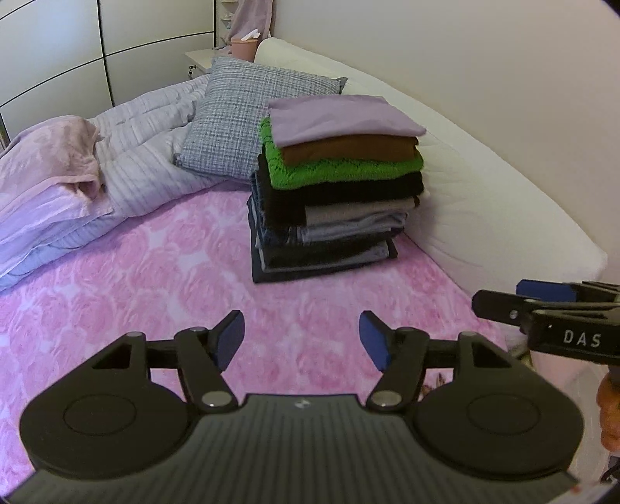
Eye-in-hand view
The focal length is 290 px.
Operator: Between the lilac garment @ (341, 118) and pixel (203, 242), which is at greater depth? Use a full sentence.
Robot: Seen from the camera, of the lilac garment @ (341, 118) and pixel (203, 242) the further one is pixel (203, 242).
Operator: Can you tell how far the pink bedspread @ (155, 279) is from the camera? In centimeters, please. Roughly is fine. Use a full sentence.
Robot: In camera coordinates, the pink bedspread @ (155, 279) has a depth of 56 cm.
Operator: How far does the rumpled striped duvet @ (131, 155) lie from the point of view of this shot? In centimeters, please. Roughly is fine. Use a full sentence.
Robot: Seen from the camera, the rumpled striped duvet @ (131, 155) lies at a depth of 65 cm.
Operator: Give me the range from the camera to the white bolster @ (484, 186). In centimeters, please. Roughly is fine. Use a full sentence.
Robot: The distance between the lens and the white bolster @ (484, 186) is 54 cm.
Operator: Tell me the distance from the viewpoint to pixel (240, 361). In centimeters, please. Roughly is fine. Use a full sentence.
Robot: From the lens, pixel (240, 361) is about 47 cm away.
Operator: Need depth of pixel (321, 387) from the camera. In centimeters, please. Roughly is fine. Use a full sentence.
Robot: Seen from the camera, pixel (321, 387) lies at a depth of 45 cm.
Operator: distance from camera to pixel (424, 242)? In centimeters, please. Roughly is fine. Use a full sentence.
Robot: Pixel (424, 242) appears at a camera distance of 69 cm.
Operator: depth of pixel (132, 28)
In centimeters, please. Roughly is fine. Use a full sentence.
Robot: The z-distance from the camera to pixel (132, 28) is 111 cm.
